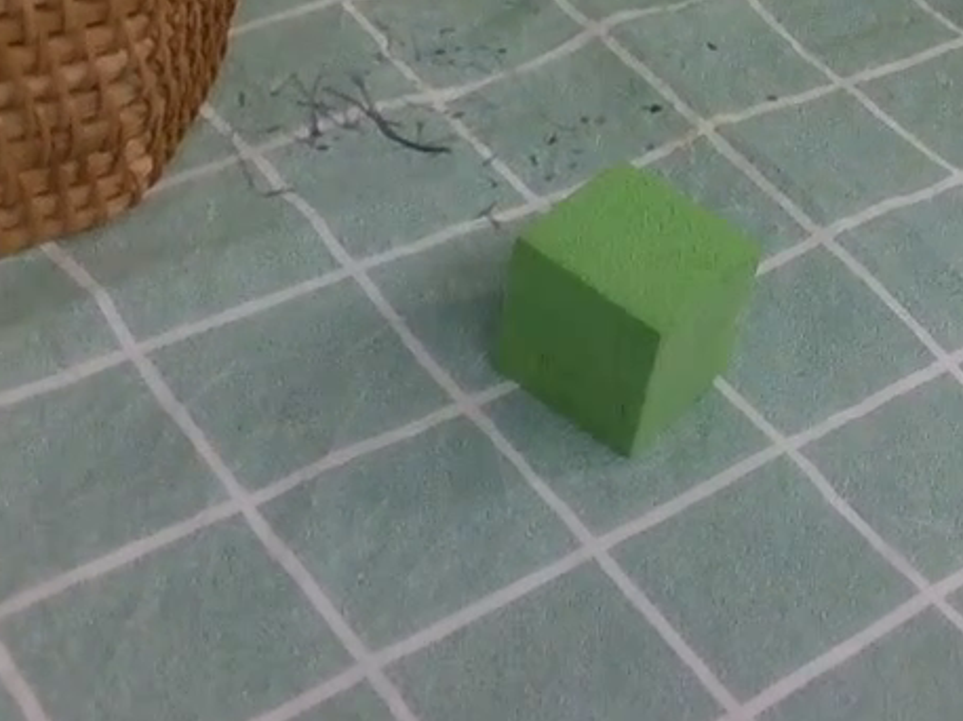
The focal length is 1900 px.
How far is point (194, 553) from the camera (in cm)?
32.0
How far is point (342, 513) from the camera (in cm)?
33.3
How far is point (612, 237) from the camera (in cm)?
35.5
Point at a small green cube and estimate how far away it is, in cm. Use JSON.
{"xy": [629, 281], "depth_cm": 34.5}
